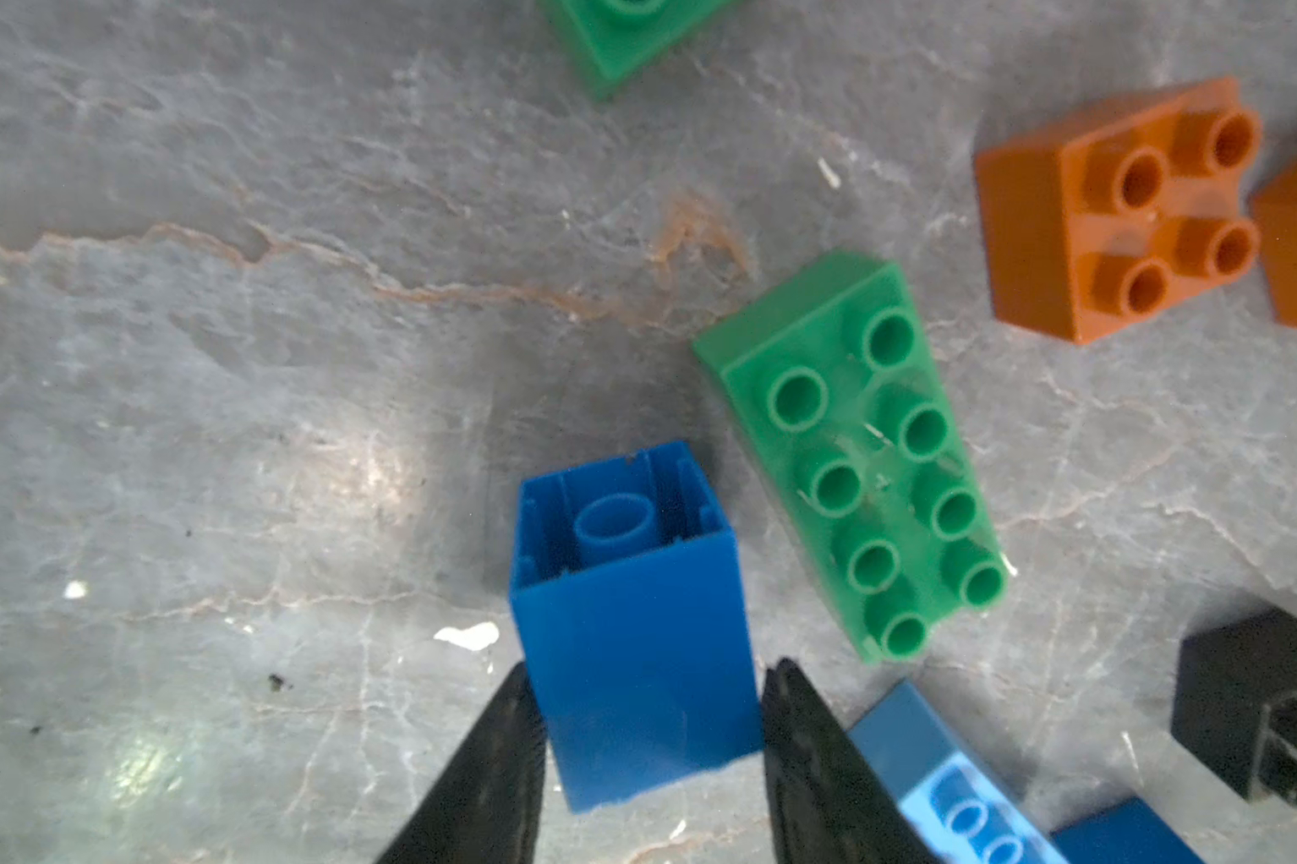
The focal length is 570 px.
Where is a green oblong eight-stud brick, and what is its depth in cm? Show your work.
Position in the image: (856, 454)
Endpoints: (782, 503), (952, 412)
Apparent size = √((952 − 782)² + (503 − 412)²) = 193 px
Real size ≈ 3.0 cm
Distance = focal length × real size ÷ apparent size = 570 × 3.0 ÷ 193 = 8.9 cm
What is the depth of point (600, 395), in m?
0.102
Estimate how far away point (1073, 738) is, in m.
0.152
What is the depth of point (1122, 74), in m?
0.104
